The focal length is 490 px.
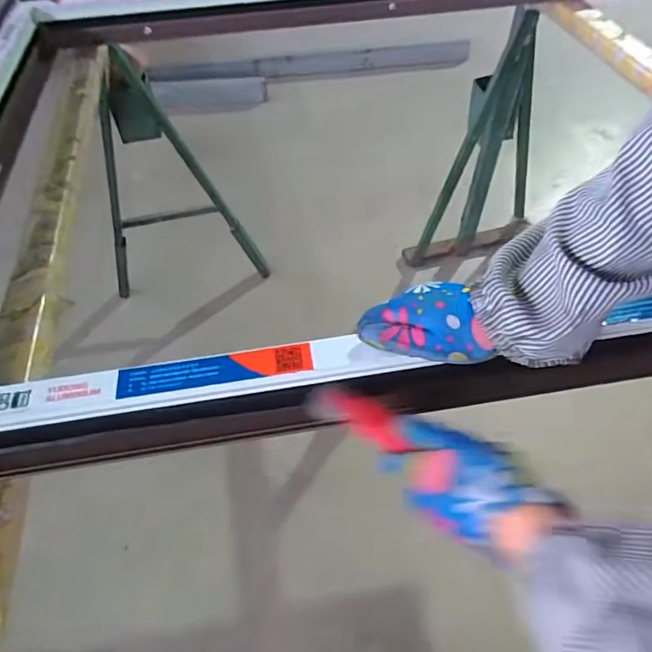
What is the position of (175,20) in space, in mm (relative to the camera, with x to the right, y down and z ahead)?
(-286, -578, 933)

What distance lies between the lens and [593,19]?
99.5 centimetres

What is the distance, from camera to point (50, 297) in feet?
1.834

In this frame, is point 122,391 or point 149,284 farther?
point 149,284

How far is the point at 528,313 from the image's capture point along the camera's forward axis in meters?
0.344

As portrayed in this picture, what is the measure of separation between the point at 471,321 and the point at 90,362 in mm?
1467

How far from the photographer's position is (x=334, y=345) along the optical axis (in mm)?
409

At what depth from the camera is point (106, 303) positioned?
5.477ft

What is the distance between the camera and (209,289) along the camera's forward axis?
1838 millimetres

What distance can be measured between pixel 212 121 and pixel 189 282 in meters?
1.141

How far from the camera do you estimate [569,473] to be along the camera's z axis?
1.282 meters

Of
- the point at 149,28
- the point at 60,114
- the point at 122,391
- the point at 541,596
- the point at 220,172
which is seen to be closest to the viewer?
the point at 541,596

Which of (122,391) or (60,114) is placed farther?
(60,114)

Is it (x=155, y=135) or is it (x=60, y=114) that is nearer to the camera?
(x=60, y=114)

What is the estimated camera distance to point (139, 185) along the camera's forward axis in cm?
143.4

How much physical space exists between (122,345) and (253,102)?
1.563 metres

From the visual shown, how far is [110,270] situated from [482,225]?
135.9 cm

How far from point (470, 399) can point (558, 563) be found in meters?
0.196

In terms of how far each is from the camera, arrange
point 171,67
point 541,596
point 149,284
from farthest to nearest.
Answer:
point 171,67, point 149,284, point 541,596

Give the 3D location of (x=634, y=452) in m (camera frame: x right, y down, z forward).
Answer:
(0.783, 0.320, 1.251)

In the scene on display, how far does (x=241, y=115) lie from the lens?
2.556 metres

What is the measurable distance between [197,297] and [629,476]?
1465 mm

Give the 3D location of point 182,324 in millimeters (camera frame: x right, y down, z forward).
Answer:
(-458, -4, 1579)
